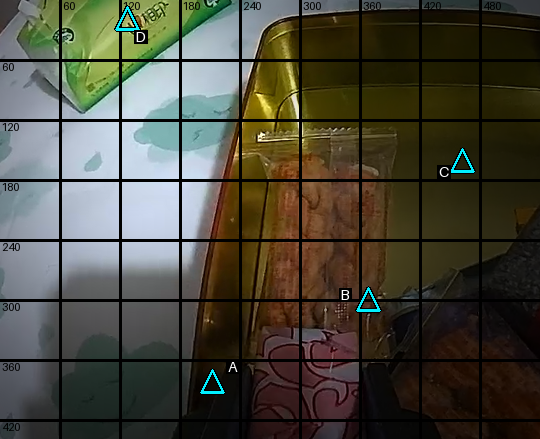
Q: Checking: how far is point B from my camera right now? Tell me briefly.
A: 145 mm from the camera.
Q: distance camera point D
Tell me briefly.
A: Roughly 254 mm from the viewpoint.
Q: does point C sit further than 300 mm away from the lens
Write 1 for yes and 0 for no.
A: 0
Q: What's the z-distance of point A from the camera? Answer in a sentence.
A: The depth is 120 mm.
